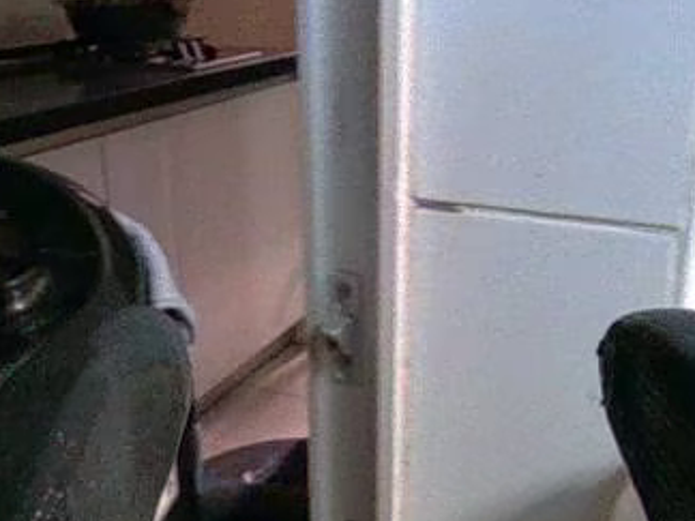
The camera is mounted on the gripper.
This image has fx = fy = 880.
Input: Please report the distance between the lens and the surface at 627,451.
Output: 9.9 cm
Input: distance camera the surface at 455,344
Output: 46.4 cm
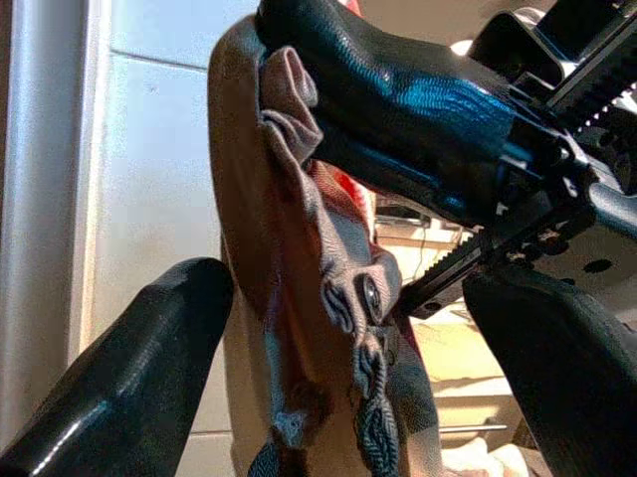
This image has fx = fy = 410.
Input: Please report the distance between the lens and the surface at 557,150.
Output: 9.8 cm
Input: distance camera the surface at 169,70
Output: 31.2 cm
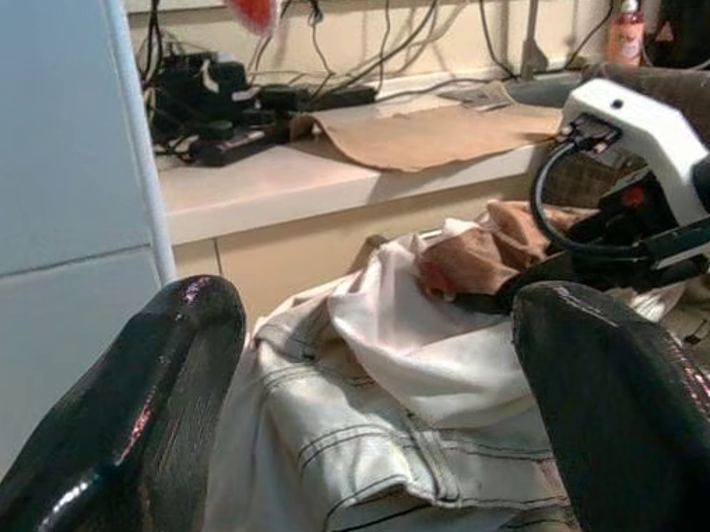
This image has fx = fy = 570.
Input: Please report the distance between the lens and the surface at 350,175.
Output: 70.8 cm
Input: distance camera the surface at 320,305
Output: 33.9 cm
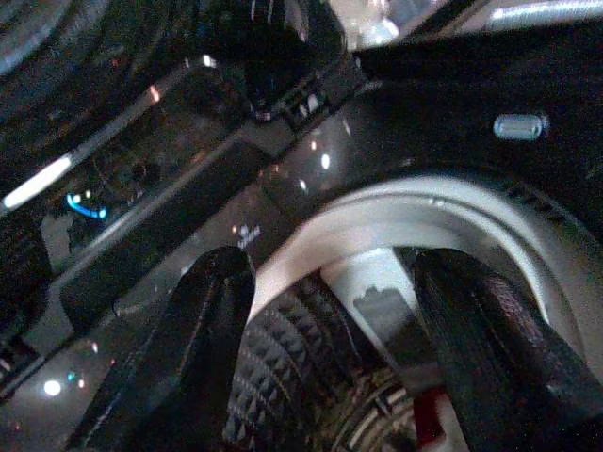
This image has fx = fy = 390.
Input: Please report the distance between the lens and the surface at 457,229.
Output: 32.4 cm
Input: distance camera the surface at 149,207
Output: 35.3 cm
